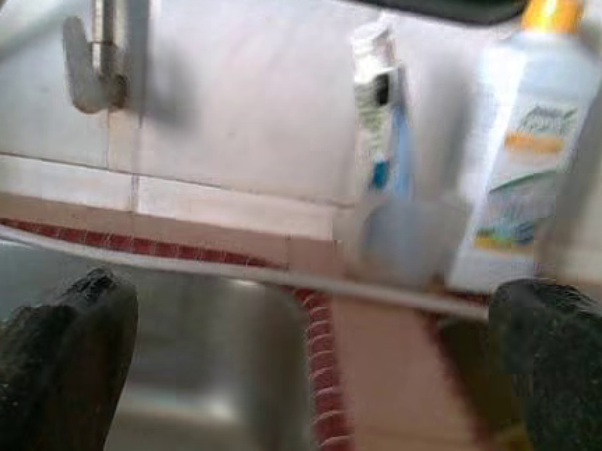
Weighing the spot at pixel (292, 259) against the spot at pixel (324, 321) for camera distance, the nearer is the spot at pixel (324, 321).
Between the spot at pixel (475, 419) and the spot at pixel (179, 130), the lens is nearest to the spot at pixel (475, 419).
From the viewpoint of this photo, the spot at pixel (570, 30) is 432 millimetres away.
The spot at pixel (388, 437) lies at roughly 279 millimetres from the camera.
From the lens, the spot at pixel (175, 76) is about 488 millimetres away.
